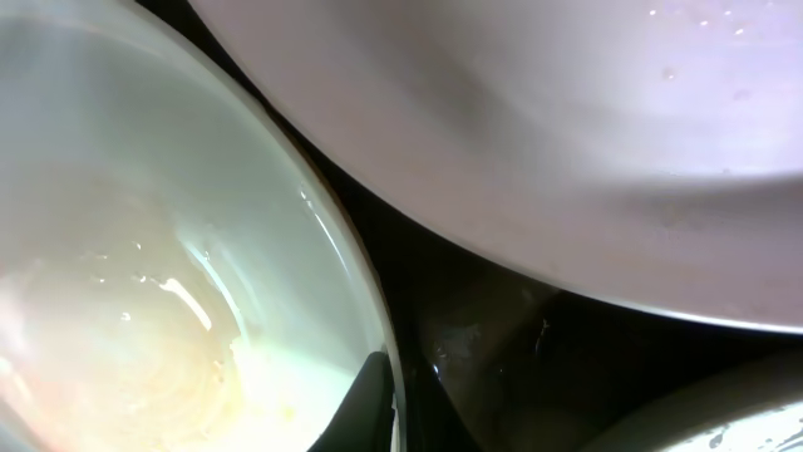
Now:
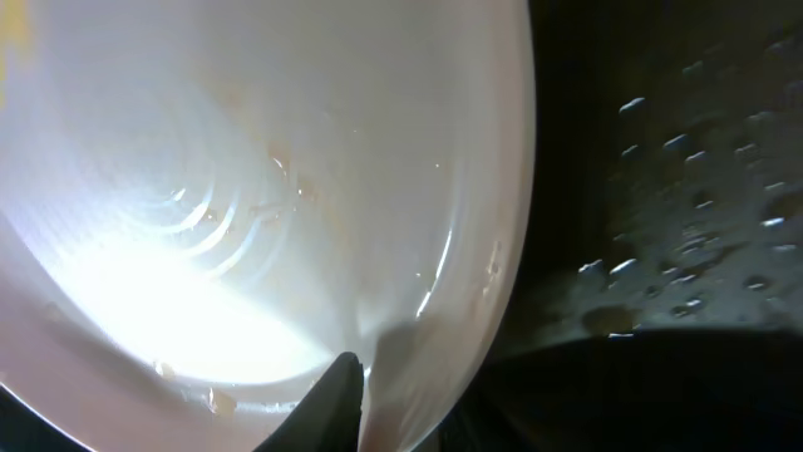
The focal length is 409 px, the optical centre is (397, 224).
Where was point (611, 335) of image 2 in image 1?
moved
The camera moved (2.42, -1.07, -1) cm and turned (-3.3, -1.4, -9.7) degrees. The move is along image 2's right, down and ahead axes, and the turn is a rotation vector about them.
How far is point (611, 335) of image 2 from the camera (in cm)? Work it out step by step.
In image 1: it moved, so can't triangulate
Estimated depth ≈ 7.9 cm
